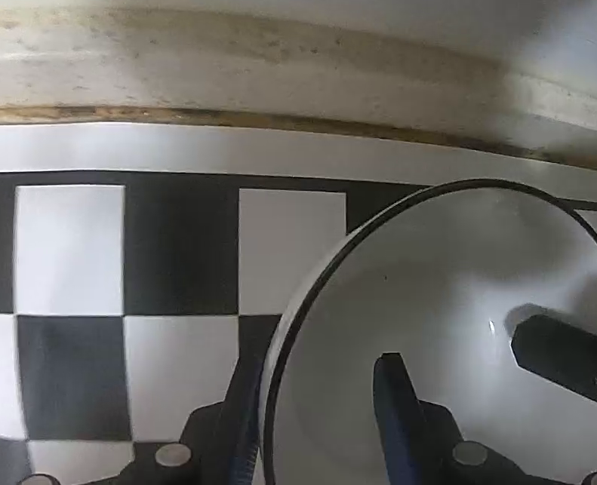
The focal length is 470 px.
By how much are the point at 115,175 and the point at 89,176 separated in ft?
0.035

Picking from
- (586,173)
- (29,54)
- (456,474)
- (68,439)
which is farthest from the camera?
(586,173)

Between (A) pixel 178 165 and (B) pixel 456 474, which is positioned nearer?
(B) pixel 456 474

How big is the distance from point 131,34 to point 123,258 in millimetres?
85

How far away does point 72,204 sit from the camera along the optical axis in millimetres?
167

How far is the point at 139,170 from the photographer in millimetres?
176

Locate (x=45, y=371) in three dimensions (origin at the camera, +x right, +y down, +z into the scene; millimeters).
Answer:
(-102, 51, 161)

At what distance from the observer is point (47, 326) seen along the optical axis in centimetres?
16.3

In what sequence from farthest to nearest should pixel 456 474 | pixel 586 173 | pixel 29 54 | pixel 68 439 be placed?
pixel 586 173
pixel 68 439
pixel 29 54
pixel 456 474

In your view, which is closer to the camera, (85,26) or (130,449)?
(85,26)

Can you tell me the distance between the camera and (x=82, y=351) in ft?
0.546

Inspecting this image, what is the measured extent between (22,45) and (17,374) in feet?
0.412

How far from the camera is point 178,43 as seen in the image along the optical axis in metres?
0.144

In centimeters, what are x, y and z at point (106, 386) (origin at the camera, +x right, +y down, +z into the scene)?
(-7.8, 5.7, 16.8)

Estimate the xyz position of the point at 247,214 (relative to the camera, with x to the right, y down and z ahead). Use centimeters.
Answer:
(-2.1, -1.1, 18.8)

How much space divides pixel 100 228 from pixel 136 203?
0.058 feet

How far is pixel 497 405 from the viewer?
0.155 m

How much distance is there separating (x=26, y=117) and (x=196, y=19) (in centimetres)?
8.3

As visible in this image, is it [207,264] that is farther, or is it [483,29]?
[207,264]

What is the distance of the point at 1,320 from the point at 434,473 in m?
0.166

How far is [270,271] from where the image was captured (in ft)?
0.624

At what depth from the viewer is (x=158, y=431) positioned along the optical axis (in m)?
0.173

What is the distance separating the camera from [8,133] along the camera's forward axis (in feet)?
0.523
